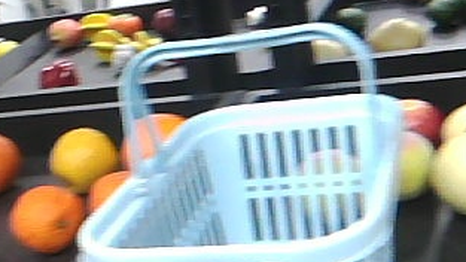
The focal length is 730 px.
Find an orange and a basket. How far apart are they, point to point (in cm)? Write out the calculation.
Orange: at (46, 216), depth ≈ 78.7 cm
Basket: at (271, 182), depth ≈ 68.8 cm
Offset in the image plane ≈ 24.0 cm
Depth offset = 78.7 − 68.8 = 9.9 cm
Straight-line distance = √(offset in the image plane² + depth offset²) = √(24.0² + 9.9²) = 26.0 cm
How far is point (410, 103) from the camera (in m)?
0.854
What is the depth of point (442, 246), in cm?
68.2
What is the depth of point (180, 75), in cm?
144.4
